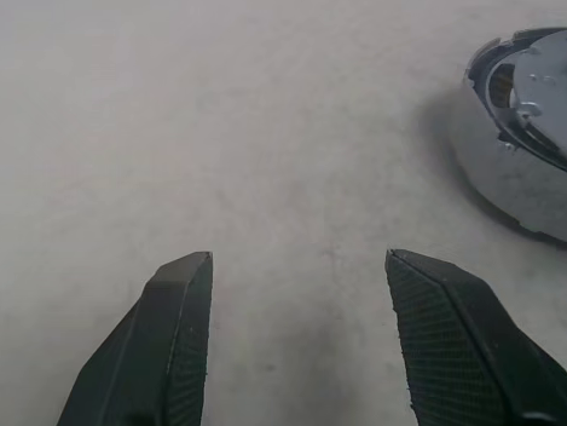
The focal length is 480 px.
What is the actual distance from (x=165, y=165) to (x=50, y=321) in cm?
6.5

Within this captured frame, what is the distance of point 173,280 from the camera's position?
8.1cm

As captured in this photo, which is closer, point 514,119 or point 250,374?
point 250,374

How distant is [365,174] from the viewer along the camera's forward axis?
0.16m

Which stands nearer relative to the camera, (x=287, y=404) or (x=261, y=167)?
(x=287, y=404)

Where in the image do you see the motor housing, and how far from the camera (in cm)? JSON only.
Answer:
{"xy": [533, 193], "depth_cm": 13.8}

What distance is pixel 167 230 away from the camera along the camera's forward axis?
0.15 meters

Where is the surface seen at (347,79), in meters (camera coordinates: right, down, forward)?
(0.025, -0.053, 0.195)

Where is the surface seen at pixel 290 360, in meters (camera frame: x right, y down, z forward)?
(0.002, 0.037, 0.118)

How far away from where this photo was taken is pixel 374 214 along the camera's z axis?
0.490 feet

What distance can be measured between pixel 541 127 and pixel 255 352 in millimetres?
98

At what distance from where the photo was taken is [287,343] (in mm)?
122

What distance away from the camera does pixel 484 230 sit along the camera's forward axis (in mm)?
146

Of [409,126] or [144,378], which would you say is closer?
[144,378]

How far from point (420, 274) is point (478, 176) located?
0.08m

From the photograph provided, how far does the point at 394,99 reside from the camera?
0.19 meters

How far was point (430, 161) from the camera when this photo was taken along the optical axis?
16.5 cm
